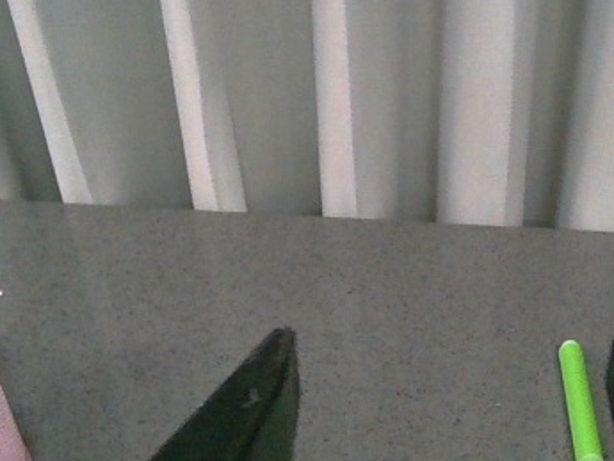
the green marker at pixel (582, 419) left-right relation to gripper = Right.
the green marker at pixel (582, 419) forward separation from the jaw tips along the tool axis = 220mm.
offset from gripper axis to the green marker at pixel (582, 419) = Right by 109mm; down by 257mm.
